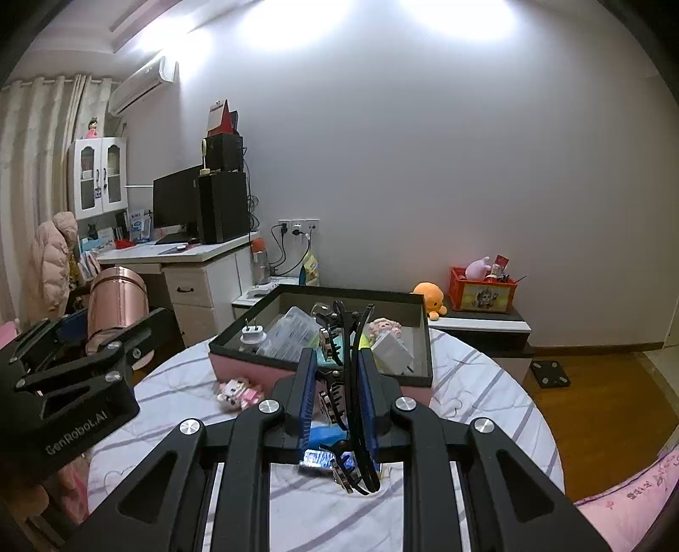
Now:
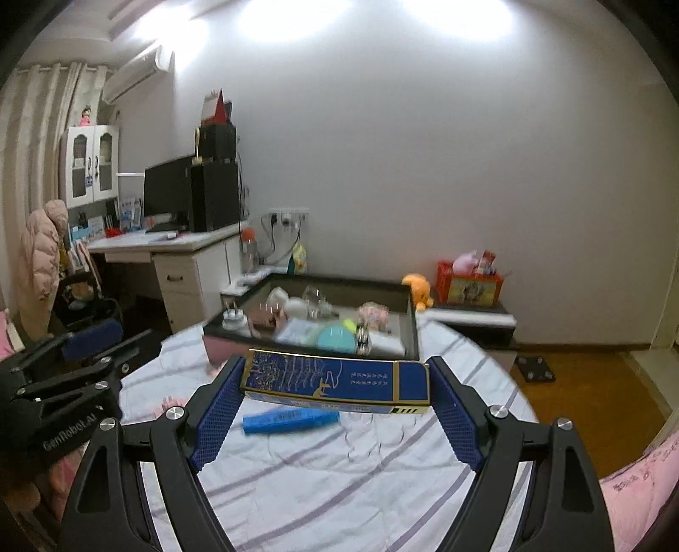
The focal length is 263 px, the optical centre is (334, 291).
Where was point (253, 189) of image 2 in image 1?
[261, 199]
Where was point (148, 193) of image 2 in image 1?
[157, 204]
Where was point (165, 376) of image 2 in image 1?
[171, 394]
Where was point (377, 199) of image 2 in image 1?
[387, 206]
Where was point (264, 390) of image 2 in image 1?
moved
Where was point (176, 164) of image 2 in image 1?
[184, 175]
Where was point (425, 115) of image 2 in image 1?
[432, 119]
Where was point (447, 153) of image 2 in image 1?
[456, 157]
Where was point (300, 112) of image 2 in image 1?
[307, 120]
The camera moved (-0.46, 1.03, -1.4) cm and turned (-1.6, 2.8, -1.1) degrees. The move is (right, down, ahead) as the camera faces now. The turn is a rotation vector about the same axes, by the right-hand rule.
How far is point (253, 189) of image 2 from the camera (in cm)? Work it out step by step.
Same point in image 1: (261, 199)
Lens distortion: too large to triangulate
Estimated depth: about 141.0 cm
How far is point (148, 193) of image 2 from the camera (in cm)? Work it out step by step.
Same point in image 1: (157, 204)
Lens distortion: too large to triangulate
Estimated depth: about 137.0 cm
